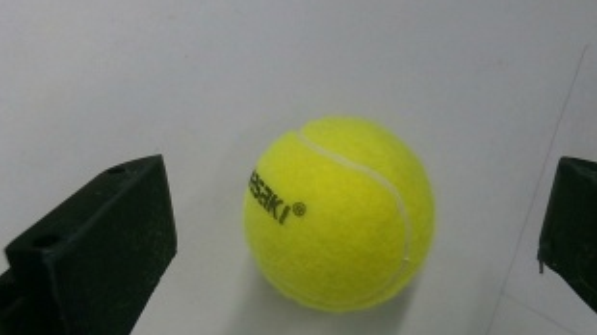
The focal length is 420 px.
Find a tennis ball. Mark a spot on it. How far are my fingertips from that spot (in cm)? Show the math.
Where the fingertips would meet: at (349, 193), depth ≈ 10.8 cm
Tennis ball: at (337, 214), depth ≈ 11.7 cm
Forward = object depth - fingertip depth = 11.7 - 10.8 = 0.9 cm
Right of the fingertips ≈ -0.3 cm
Down from the fingertips ≈ 0.5 cm
Total distance = sqrt(forward^2 + right^2 + down^2) = sqrt(0.9^2 + (-0.3)^2 + 0.5^2) = 1.1 cm
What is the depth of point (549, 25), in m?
0.272
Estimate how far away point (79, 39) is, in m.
0.207
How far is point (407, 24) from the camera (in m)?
0.251
